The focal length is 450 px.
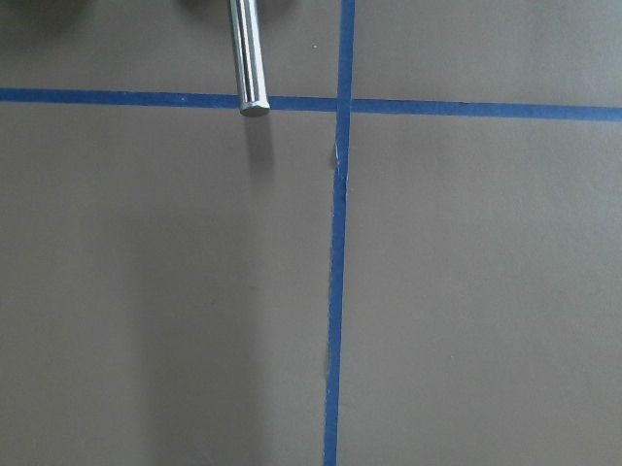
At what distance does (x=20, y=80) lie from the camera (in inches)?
12.96

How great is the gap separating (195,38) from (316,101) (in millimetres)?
99

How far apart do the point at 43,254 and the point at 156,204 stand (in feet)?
0.307

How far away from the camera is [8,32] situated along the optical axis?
327 millimetres

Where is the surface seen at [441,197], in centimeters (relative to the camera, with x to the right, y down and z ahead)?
(9.7, -2.5, 33.5)

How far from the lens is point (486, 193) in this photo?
0.336 metres

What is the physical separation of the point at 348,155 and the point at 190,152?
117mm

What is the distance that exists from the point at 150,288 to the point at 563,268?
1.022 ft

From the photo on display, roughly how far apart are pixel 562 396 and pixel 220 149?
32.0cm

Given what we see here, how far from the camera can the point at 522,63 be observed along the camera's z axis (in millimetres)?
331

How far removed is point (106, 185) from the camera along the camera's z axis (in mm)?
334

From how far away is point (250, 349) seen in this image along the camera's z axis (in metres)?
0.340

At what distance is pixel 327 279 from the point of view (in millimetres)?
338

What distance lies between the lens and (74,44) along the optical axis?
328 mm

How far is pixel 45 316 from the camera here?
0.338m

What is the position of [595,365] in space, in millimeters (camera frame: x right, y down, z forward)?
(217, 103, 343)

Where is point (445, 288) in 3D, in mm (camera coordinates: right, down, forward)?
(101, 43, 339)

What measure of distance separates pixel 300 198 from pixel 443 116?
122mm
